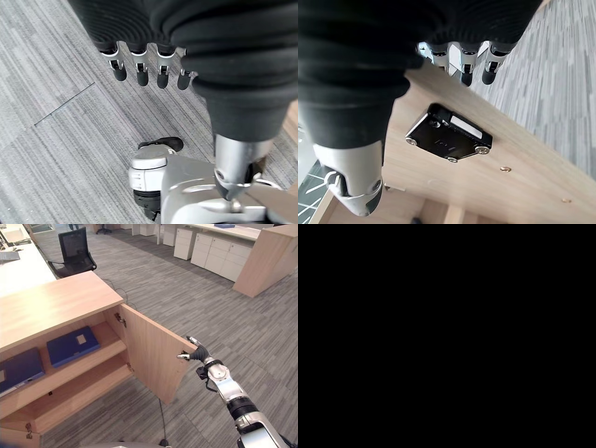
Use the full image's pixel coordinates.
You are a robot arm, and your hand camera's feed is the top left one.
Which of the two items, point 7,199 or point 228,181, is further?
point 7,199

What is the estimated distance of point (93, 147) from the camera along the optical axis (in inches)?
23.91

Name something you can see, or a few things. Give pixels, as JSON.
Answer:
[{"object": "grey striped carpet floor", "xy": [56, 140]}]

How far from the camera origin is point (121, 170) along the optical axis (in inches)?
23.49

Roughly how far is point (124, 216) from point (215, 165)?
0.619 meters

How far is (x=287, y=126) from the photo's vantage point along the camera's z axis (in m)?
0.584

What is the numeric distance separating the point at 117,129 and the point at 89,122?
0.122 meters

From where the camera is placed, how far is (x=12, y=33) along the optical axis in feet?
2.172

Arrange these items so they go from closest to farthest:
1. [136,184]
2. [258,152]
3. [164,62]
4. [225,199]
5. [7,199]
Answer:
1. [258,152]
2. [225,199]
3. [164,62]
4. [136,184]
5. [7,199]

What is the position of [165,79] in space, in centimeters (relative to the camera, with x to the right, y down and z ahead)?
(2.3, -7.0, 25.1)

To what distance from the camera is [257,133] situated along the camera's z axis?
6.3 cm

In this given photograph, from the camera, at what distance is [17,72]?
64.3cm

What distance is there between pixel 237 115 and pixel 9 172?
33.51 inches

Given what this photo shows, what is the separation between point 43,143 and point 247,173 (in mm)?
736

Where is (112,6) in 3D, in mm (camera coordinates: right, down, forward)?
(-18, -52, 66)

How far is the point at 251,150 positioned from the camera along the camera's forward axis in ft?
0.228

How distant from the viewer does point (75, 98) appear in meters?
0.630

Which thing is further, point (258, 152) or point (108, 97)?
point (108, 97)
